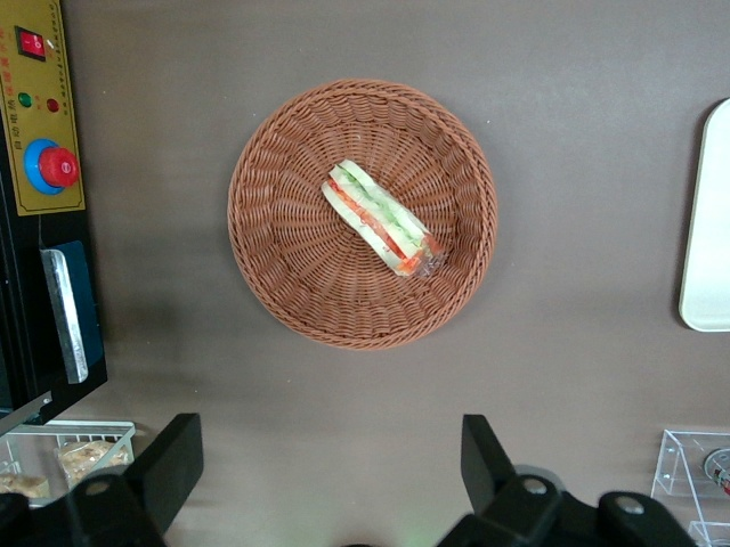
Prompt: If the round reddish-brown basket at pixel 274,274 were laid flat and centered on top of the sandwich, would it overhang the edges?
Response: Yes

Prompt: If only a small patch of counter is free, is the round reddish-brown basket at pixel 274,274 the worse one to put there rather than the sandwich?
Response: Yes

